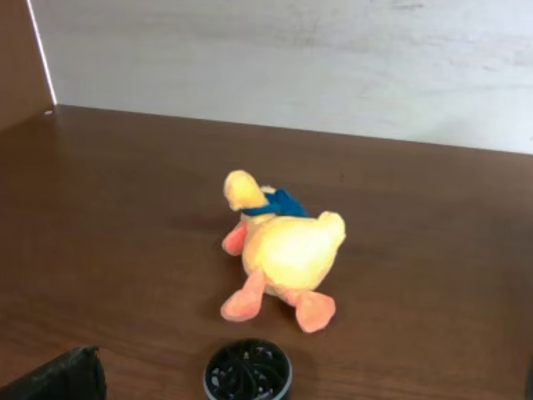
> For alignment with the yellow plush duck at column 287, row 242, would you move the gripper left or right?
left
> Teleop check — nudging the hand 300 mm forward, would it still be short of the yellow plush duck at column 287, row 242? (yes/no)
No
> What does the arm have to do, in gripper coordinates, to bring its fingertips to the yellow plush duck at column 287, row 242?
Left: 22 mm, down: 90 mm and forward: 209 mm
